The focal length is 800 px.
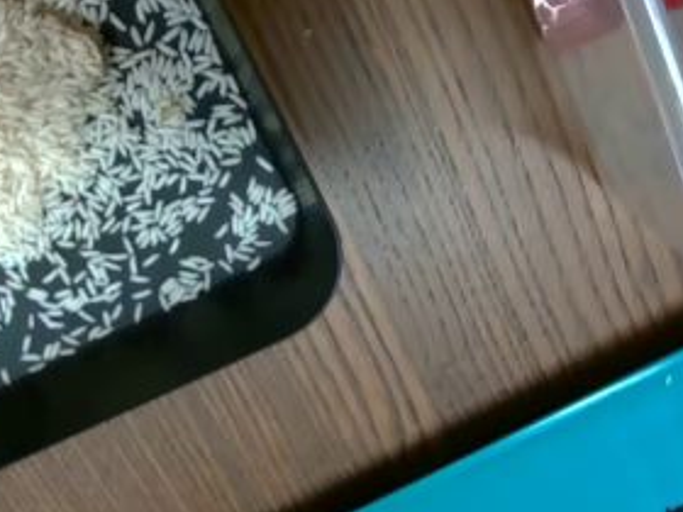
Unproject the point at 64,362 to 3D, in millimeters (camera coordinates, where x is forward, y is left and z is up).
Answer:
(261, 94, -36)

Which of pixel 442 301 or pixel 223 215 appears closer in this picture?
pixel 223 215

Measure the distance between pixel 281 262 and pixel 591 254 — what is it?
10.4 cm

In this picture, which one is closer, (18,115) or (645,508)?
(18,115)

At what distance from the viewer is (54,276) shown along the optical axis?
250 mm

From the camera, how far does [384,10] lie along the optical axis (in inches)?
9.42

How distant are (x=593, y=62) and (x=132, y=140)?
0.143m

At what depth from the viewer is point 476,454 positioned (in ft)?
0.924

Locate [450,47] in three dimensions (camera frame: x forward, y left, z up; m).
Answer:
(0.245, -0.032, 0.064)

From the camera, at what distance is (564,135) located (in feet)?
0.848

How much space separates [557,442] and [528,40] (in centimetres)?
14.2

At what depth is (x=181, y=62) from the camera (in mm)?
233

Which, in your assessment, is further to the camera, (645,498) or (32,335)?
(645,498)

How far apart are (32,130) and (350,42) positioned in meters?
0.098

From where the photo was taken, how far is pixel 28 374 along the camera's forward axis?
0.854ft

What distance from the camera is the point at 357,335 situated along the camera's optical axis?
0.273 m

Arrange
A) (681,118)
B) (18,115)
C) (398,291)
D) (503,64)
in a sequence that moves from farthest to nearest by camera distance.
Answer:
1. (398,291)
2. (503,64)
3. (18,115)
4. (681,118)

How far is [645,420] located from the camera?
292 millimetres

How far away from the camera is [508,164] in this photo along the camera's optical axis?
259mm

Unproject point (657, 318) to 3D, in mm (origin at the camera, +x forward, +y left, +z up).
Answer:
(283, -109, -22)

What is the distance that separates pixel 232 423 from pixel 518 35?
16.0 cm

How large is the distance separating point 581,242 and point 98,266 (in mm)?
159

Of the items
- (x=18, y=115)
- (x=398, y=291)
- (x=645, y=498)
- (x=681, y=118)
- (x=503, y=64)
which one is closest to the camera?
(x=681, y=118)
